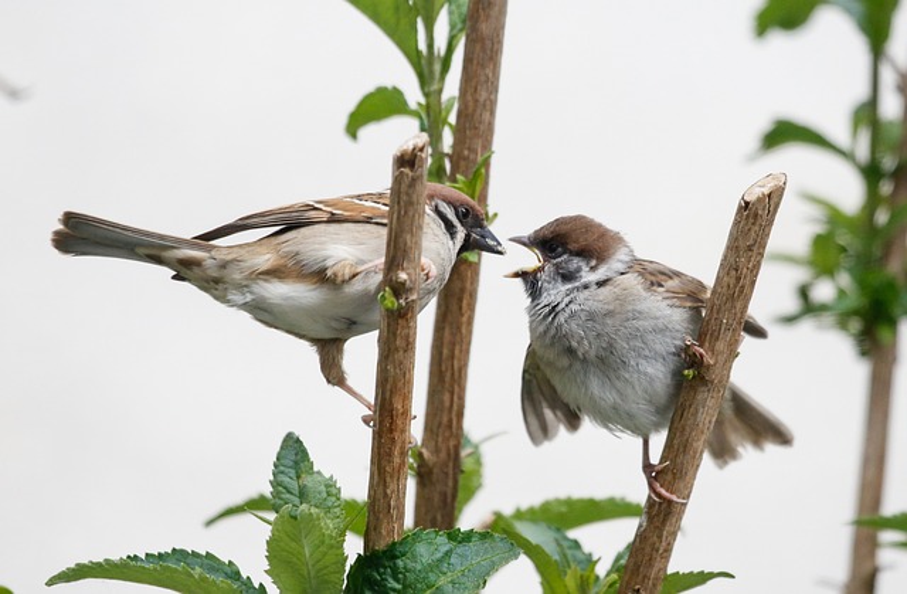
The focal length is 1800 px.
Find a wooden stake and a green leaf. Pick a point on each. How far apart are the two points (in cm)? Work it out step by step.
Wooden stake: pixel (396, 346), depth ≈ 49.1 cm
Green leaf: pixel (578, 512), depth ≈ 61.0 cm
Difference across the image ≈ 8.3 cm
Depth difference = 61.0 - 49.1 = 11.9 cm
Total distance = sqrt(difference across the image^2 + depth difference^2) = sqrt(8.3^2 + 11.9^2) = 14.5 cm
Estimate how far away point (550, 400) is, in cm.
72.7
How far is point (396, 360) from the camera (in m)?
0.491
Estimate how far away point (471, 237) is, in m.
0.637
